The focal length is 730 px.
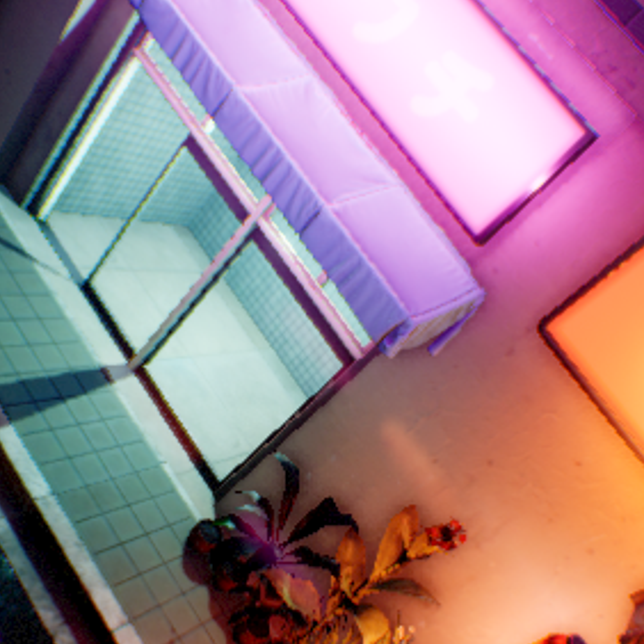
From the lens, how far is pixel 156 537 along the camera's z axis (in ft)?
22.9

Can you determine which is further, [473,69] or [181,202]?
[181,202]

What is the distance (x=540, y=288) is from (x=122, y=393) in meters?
4.64

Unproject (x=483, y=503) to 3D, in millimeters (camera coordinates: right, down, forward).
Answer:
(1409, 1611, 6268)

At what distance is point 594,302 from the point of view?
5.63 metres

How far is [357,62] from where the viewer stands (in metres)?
6.59

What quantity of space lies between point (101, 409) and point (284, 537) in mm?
2394

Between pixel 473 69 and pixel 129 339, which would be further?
pixel 129 339

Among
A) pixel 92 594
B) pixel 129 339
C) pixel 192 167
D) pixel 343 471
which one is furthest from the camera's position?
pixel 192 167

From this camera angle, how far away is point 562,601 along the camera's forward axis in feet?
19.4

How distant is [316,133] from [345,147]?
28 centimetres

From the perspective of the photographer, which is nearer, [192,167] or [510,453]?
[510,453]

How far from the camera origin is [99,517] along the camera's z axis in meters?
6.70

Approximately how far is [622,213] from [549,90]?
106cm

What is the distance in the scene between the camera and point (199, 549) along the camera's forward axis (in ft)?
23.4

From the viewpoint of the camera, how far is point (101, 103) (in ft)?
28.2

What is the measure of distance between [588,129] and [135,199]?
6.66m

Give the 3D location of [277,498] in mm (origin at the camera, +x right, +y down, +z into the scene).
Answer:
(-467, 1861, 7394)

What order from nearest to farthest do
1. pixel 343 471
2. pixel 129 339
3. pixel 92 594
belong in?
1. pixel 92 594
2. pixel 343 471
3. pixel 129 339

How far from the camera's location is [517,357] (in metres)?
6.11

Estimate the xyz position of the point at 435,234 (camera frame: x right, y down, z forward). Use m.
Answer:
(0.94, -0.69, 6.38)

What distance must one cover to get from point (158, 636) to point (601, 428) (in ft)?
13.8

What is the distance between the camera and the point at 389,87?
6.44 metres
